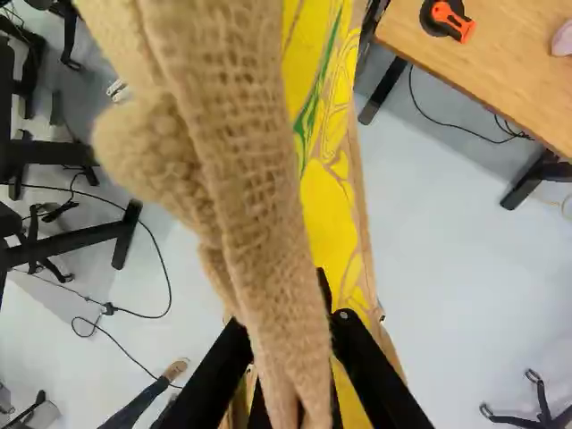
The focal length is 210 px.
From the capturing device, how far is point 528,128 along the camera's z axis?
0.448 m

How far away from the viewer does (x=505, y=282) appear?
45.96 inches

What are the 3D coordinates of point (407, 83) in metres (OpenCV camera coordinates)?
(0.593, -0.711, 1.073)

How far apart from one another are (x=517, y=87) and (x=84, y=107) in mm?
2221

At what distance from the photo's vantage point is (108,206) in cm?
154.5

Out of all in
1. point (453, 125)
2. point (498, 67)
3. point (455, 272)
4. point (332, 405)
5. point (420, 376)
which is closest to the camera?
point (332, 405)

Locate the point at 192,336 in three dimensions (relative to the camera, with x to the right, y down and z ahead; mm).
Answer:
(-789, 904, 1667)

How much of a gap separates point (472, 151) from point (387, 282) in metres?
0.844

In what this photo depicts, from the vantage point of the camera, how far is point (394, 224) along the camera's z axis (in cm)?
121.7

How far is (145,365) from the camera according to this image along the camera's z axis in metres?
1.837

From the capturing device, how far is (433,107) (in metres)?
1.072

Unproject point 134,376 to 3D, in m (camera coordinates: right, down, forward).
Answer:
(-1.443, 1.414, 1.895)

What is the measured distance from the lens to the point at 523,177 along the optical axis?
1.046 meters

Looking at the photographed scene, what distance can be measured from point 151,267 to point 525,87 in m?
2.050

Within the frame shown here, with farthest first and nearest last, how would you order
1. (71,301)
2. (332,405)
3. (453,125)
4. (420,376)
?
(71,301) → (420,376) → (453,125) → (332,405)

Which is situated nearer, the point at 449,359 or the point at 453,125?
the point at 453,125

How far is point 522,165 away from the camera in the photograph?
41.09 inches

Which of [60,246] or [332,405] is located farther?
[60,246]

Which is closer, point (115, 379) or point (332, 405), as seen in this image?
point (332, 405)

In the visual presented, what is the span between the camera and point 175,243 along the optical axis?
150.9 cm

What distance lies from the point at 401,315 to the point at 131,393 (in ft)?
8.257

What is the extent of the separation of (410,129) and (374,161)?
23.5cm

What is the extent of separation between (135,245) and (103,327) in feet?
3.080
